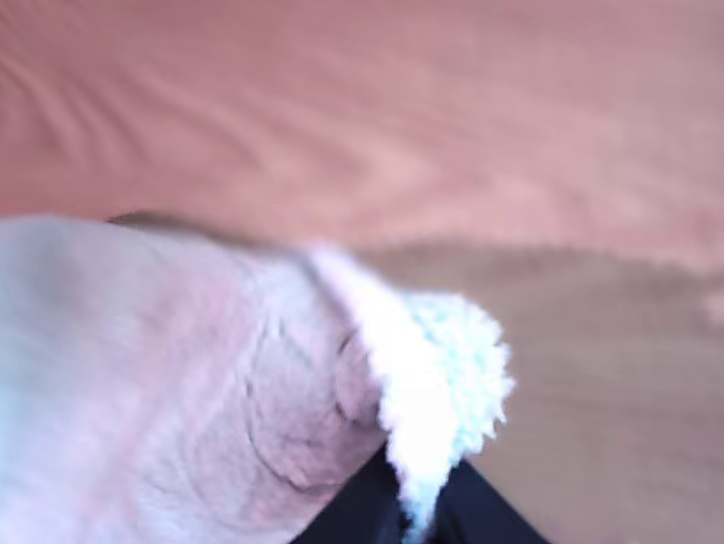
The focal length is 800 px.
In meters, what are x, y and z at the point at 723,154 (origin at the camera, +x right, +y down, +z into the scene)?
(0.085, -0.028, 0.185)

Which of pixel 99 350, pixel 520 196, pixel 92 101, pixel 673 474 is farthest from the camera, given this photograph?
pixel 92 101

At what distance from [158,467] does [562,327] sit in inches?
4.43

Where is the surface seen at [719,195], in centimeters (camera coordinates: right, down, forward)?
(8.4, -1.8, 18.4)

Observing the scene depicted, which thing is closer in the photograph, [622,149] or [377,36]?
[622,149]

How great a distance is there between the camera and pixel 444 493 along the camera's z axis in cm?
10.5

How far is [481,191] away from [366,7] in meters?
0.065

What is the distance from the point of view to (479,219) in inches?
8.13

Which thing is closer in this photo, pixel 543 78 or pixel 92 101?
pixel 543 78

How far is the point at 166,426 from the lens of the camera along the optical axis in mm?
216

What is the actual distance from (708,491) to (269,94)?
0.521ft

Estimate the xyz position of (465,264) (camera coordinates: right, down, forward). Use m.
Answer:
(0.027, -0.002, 0.206)

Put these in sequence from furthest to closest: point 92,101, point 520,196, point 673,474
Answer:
point 92,101
point 520,196
point 673,474

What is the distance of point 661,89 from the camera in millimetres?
193

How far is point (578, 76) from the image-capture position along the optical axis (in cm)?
20.2

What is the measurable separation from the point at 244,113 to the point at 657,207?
4.78 inches

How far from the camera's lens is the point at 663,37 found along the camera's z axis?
0.638 feet

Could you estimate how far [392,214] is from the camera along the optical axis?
0.216 metres

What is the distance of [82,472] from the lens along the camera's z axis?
22.7 cm

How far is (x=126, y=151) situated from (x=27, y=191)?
4.0cm

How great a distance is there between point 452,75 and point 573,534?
12.1 cm

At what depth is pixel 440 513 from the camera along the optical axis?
0.103 metres
